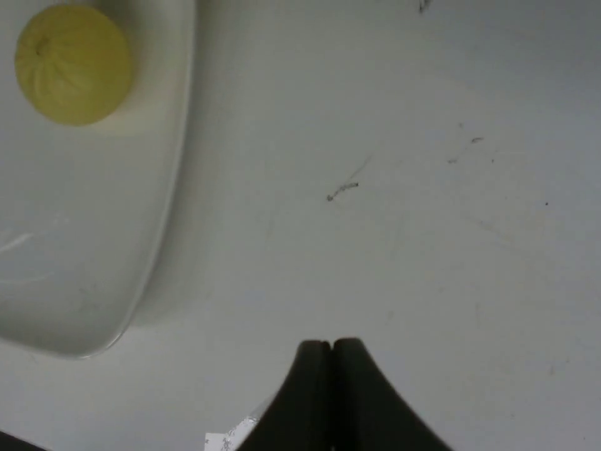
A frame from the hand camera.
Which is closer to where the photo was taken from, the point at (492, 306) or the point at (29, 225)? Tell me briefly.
The point at (492, 306), by the look of it.
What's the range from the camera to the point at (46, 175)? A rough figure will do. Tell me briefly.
Close to 30 centimeters.
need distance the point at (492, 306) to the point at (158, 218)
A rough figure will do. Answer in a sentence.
It's about 16 centimeters.
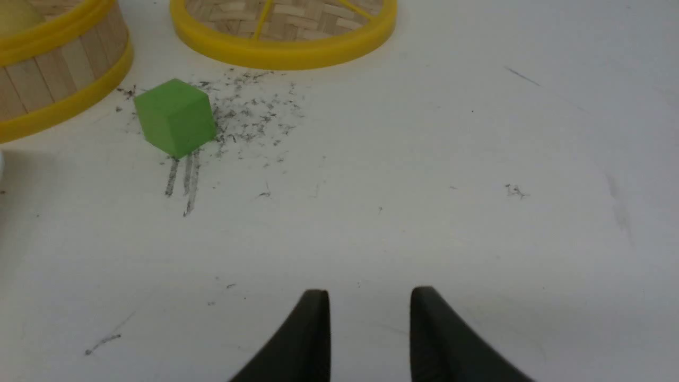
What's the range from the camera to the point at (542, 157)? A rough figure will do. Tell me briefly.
Close to 33 centimeters.
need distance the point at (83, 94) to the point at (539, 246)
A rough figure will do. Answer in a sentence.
It's about 33 centimeters.
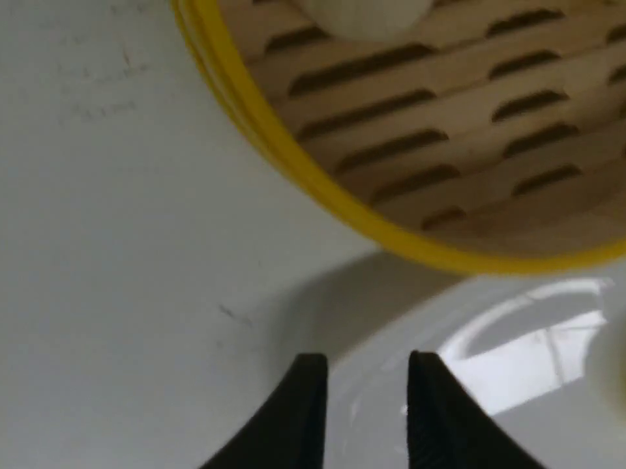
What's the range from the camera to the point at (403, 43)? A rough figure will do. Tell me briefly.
Close to 20 centimeters.
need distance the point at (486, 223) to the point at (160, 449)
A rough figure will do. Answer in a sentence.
It's about 16 centimeters.
